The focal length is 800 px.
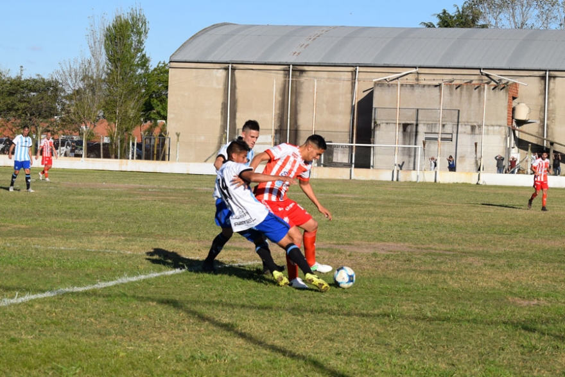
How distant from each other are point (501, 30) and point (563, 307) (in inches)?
2138

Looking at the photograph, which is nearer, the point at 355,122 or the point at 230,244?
the point at 230,244

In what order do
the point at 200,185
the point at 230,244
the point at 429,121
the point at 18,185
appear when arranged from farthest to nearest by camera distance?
the point at 429,121 → the point at 200,185 → the point at 18,185 → the point at 230,244

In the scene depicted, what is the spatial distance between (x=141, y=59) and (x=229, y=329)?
211ft

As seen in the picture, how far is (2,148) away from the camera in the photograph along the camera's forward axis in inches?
2314

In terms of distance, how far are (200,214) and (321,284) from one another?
32.7ft

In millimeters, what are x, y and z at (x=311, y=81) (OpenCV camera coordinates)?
(1975, -7410, 55500)

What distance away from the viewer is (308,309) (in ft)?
23.9

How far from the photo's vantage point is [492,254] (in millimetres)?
12219

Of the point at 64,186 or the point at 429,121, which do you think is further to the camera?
the point at 429,121

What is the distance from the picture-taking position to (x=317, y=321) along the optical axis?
6.77 metres

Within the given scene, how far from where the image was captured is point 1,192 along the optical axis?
76.5ft

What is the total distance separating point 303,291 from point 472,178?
37924 mm

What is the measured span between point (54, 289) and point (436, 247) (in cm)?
699

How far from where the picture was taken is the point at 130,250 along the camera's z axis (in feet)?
36.6

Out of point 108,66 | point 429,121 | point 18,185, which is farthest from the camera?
point 108,66

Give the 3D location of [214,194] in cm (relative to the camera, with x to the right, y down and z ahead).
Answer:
(-79, 7, 925)

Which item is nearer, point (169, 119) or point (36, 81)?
point (169, 119)

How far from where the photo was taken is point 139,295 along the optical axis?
7641 millimetres

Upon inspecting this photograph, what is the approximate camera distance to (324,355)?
561cm

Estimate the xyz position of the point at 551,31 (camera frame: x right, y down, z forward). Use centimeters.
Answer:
(1945, -1139, 5812)

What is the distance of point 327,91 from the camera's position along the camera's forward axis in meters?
55.3

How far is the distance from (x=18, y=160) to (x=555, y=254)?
676 inches
